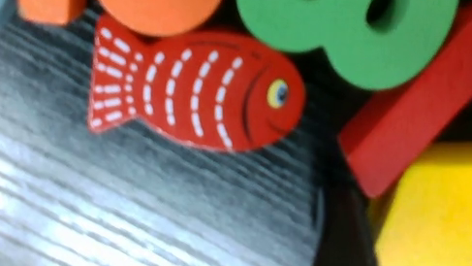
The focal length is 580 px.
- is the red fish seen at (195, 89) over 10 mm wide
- Yep.
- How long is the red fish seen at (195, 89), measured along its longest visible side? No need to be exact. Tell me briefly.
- I'd put the red fish seen at (195, 89) at 41 mm.
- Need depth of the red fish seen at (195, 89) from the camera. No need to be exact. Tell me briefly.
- Roughly 110 mm from the viewpoint.
